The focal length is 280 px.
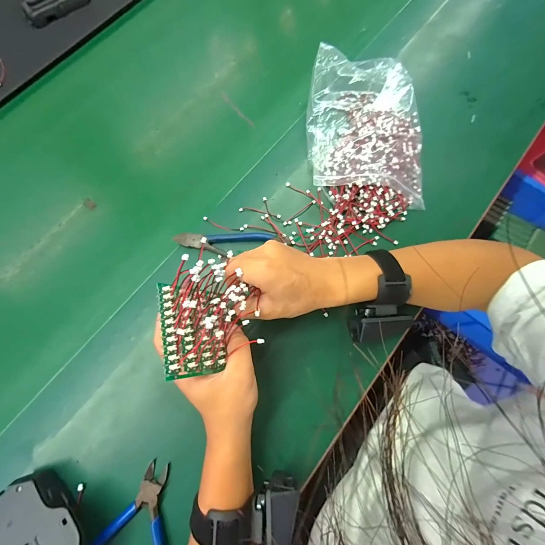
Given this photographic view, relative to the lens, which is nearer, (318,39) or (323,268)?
(323,268)

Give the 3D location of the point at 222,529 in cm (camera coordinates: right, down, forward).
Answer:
(-4.2, 21.5, 23.1)

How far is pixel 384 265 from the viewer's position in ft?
0.972

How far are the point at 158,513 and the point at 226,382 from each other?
17.5cm

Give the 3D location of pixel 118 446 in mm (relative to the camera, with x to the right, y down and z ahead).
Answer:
(-174, 196, 312)

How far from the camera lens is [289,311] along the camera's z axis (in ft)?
0.905

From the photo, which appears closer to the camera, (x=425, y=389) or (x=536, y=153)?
(x=425, y=389)

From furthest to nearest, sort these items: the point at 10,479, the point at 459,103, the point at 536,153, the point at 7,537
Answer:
1. the point at 536,153
2. the point at 459,103
3. the point at 10,479
4. the point at 7,537

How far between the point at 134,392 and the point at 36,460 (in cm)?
11.9

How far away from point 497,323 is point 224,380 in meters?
0.290

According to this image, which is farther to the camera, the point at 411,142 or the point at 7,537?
the point at 411,142

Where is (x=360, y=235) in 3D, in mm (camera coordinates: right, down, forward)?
(118, -50, 370)

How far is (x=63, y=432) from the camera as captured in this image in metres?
0.315

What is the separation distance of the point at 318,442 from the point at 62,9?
0.805 metres

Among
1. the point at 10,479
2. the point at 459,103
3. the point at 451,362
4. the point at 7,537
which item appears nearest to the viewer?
the point at 7,537

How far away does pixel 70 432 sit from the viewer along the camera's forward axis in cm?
31.5

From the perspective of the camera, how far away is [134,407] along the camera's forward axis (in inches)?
12.68

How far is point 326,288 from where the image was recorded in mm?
273

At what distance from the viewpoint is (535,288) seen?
0.886ft

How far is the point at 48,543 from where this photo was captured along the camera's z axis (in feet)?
0.825

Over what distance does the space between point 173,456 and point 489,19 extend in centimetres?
80.2

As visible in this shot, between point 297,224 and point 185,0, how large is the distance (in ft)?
2.967

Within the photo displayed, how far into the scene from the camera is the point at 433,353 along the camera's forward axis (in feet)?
2.552
